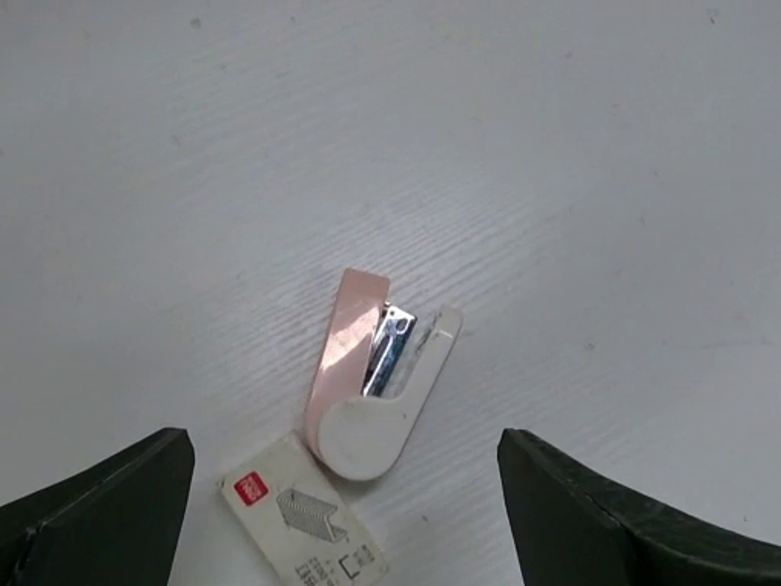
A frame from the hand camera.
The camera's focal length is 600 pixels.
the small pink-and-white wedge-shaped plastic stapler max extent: 55 millimetres
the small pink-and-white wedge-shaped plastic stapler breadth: 34 millimetres
